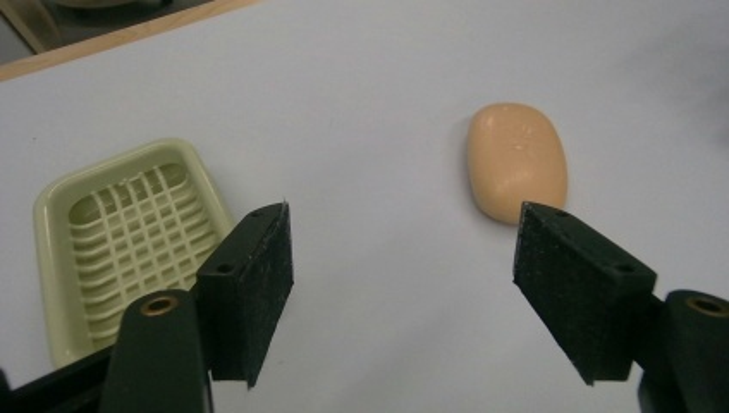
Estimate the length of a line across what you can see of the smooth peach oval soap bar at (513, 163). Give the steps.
Physical size ~ 5.4 cm
Edge pixels: (468, 163), (564, 163)
Apparent size = 564 - 468 = 96 px
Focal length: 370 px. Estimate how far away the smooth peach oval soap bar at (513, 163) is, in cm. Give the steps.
Depth = focal length * physical size / apparent size = 370 * 5.4 / 96 = 20.8 cm
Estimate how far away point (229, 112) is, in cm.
27.7
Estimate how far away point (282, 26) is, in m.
0.343
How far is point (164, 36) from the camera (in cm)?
33.7
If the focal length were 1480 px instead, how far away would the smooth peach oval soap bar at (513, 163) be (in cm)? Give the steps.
Depth = focal length * physical size / apparent size = 1480 * 5.4 / 96 = 83.3 cm
